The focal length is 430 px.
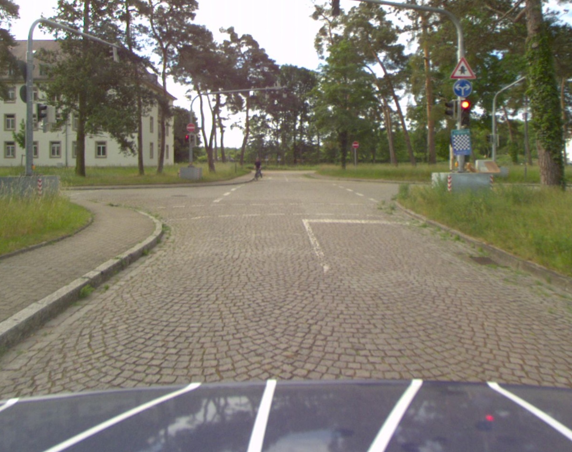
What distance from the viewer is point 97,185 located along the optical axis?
25776 mm

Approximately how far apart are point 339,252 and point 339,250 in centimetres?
19

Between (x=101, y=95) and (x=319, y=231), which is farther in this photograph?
(x=101, y=95)

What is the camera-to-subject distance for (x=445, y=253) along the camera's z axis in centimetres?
842

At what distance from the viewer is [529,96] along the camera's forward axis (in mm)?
14704

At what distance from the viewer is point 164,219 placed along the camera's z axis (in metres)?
13.1

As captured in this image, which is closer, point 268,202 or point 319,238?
point 319,238

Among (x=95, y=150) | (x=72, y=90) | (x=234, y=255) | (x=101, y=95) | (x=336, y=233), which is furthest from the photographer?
(x=95, y=150)

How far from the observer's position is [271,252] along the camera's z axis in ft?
26.2

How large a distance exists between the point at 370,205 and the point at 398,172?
20731mm

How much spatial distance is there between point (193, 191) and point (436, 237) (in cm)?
1520

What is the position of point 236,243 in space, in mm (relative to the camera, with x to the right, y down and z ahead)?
(-1036, 323, 8901)

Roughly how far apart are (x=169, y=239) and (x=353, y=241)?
13.3ft

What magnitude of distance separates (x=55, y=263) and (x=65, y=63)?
81.6ft

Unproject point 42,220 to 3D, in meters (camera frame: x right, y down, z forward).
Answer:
(-5.11, -0.14, 8.89)

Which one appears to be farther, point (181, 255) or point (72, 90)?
point (72, 90)

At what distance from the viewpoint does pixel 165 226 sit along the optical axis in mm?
11923

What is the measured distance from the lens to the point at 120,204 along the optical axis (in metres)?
17.1

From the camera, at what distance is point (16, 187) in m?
13.1

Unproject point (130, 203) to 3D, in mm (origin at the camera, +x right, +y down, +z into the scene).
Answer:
(-6363, -962, 17361)

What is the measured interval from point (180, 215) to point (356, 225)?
5801 millimetres

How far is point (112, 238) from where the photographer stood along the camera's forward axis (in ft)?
29.7

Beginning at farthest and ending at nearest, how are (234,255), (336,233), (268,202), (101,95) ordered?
1. (101,95)
2. (268,202)
3. (336,233)
4. (234,255)
